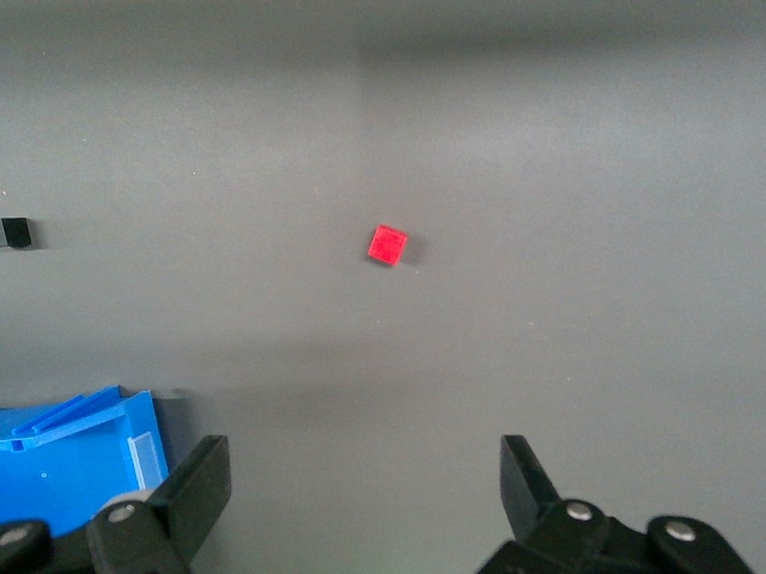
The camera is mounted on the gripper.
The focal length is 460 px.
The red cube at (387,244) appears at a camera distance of 54.7 cm.
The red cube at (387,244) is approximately 4.1 cm in width.
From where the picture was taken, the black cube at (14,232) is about 58.6 cm away.
